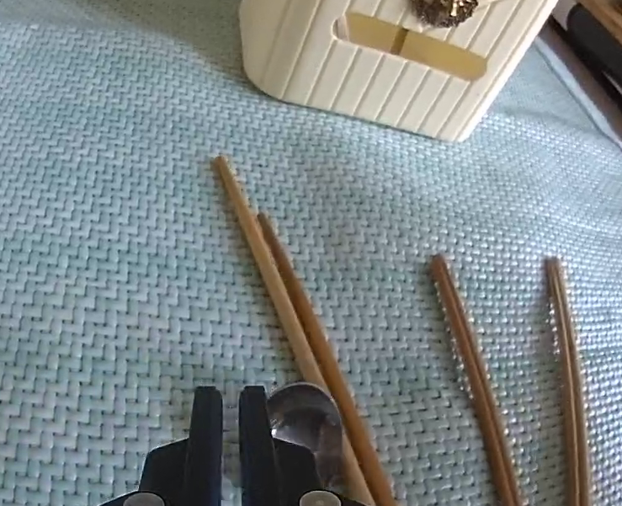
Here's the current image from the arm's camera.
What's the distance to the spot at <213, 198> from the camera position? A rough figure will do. 23 cm
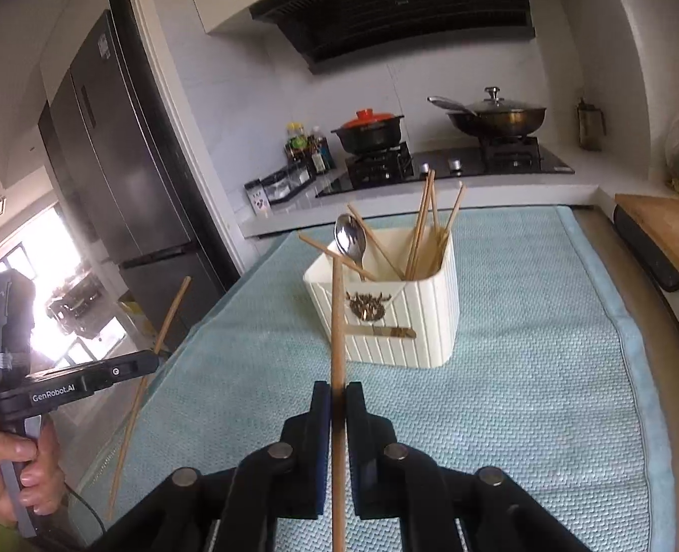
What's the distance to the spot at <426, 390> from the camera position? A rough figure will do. 32 cm
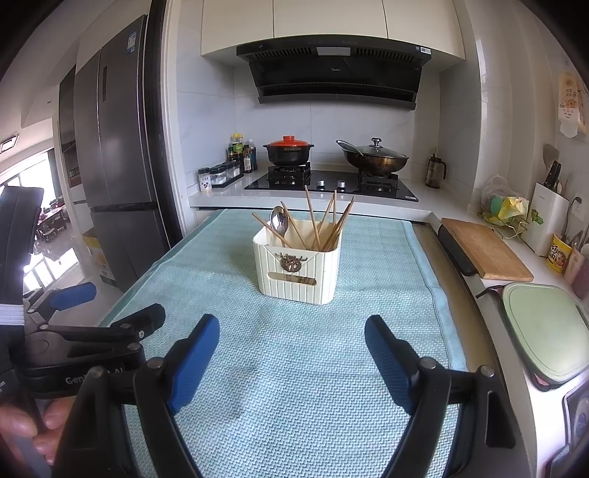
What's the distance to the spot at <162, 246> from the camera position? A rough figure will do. 105 cm
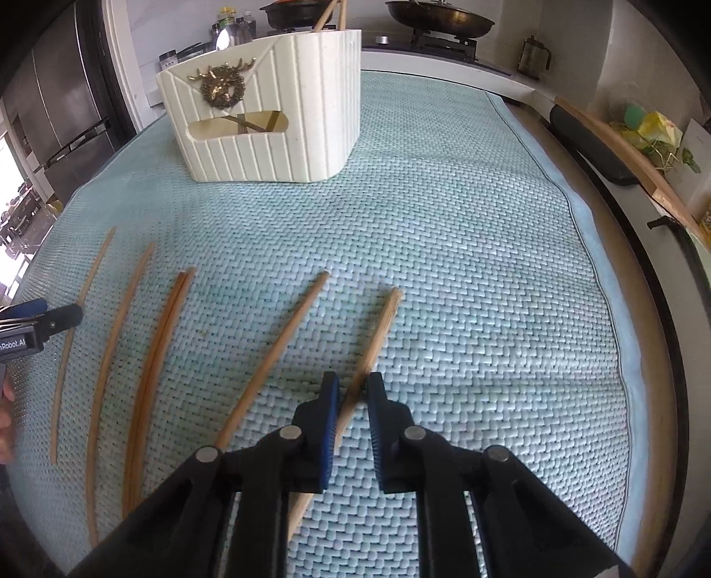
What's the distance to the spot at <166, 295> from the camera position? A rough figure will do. 15 cm
